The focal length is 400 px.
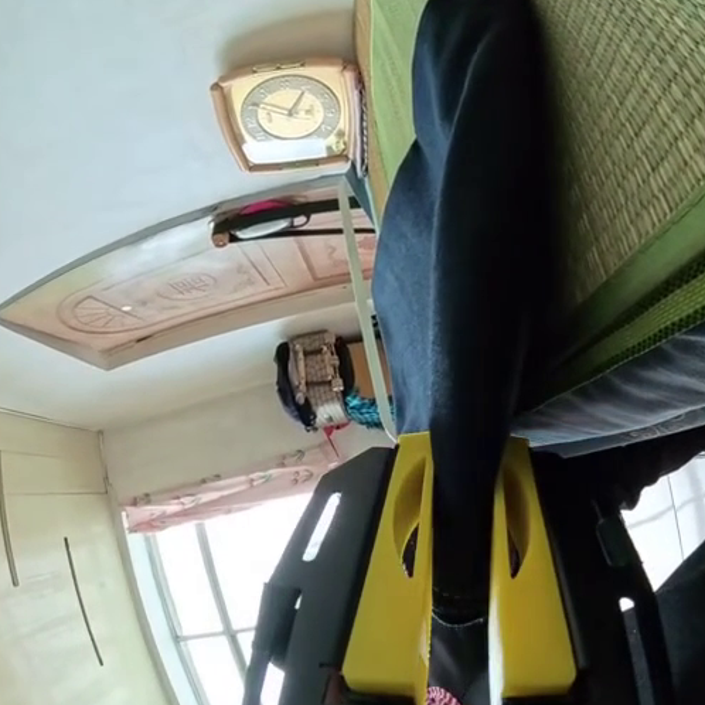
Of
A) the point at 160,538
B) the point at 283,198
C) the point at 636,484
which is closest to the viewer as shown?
the point at 636,484

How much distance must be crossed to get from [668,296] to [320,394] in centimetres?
307.5

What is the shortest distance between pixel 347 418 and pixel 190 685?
162.39 inches

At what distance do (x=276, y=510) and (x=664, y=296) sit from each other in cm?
459.9

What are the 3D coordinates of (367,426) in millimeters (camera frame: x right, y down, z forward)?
(135, 726, 3923)

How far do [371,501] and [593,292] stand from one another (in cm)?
15.7

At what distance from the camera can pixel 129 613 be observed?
3797mm

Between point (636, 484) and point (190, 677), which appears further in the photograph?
point (190, 677)

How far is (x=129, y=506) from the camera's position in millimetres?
4120

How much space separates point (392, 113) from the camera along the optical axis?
0.789m

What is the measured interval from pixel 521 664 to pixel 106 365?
12.165 feet

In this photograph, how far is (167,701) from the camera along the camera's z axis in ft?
11.572

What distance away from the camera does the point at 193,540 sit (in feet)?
14.249

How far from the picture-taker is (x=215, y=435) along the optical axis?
4.141 m

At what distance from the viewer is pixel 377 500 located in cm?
8.9

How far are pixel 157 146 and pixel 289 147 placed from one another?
510 millimetres

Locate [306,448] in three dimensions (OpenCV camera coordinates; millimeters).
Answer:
(-488, 943, 4017)

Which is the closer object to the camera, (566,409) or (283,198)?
(566,409)

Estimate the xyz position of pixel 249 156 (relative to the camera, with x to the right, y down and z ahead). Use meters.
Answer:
(-0.429, -0.772, 1.523)

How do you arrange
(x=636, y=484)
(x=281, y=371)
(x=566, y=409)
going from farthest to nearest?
(x=281, y=371)
(x=636, y=484)
(x=566, y=409)

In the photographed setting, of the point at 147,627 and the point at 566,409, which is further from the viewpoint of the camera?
the point at 147,627

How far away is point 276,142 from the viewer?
4.847ft

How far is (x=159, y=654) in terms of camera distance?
3.737 metres
